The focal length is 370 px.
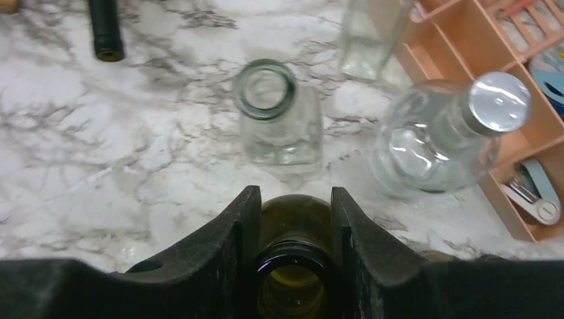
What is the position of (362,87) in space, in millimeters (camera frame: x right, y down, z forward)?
(94, -84, 427)

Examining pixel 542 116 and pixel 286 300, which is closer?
pixel 286 300

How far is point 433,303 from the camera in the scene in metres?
0.032

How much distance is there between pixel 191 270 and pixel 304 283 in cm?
4.8

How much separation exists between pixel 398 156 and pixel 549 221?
0.213m

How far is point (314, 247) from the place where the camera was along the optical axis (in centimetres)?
10.4

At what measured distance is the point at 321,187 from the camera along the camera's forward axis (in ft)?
1.374

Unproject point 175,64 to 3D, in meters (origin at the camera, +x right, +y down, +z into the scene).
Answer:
(-0.127, -0.115, 0.455)

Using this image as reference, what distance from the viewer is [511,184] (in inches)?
14.68

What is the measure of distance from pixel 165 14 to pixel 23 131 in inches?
8.62

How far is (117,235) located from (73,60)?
8.64 inches

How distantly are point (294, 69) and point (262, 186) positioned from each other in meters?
0.142

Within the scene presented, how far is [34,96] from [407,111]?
1.444 ft

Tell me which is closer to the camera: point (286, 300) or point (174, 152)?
point (286, 300)

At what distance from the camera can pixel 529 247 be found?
386 mm

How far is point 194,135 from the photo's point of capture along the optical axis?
44.2 cm

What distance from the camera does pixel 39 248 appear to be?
0.447 meters

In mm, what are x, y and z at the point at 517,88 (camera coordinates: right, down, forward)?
(121, -37, 181)

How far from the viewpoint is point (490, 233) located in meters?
0.392

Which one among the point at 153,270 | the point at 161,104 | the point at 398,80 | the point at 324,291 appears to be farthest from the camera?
the point at 161,104

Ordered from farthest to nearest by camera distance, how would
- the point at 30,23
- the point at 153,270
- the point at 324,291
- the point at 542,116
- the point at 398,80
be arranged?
the point at 30,23
the point at 398,80
the point at 542,116
the point at 324,291
the point at 153,270

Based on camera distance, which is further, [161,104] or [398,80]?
[161,104]

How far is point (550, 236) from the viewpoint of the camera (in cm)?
34.6
